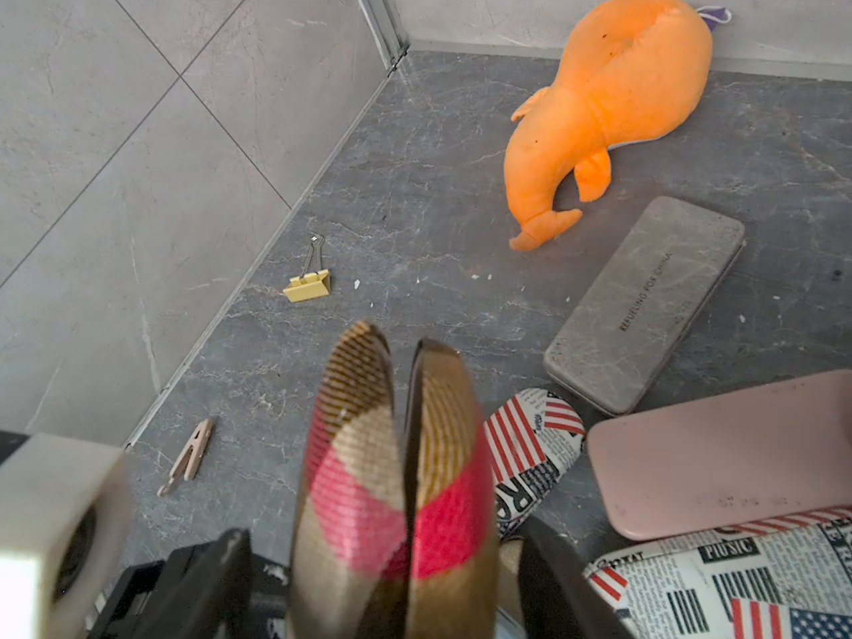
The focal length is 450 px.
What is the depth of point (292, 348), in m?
0.486
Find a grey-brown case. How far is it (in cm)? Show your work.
Location: (607, 354)
Opposite edges: (578, 395), (707, 210)
Apparent size = √((707 - 578)² + (395 - 210)²) = 226 px
Real size ≈ 16.4 cm
Distance from the camera = focal length × real size / apparent size = 450 × 16.4 / 226 = 32.7 cm
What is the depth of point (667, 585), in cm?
24.9
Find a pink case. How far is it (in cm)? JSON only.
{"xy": [750, 454], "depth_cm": 26.6}
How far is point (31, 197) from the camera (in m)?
0.425
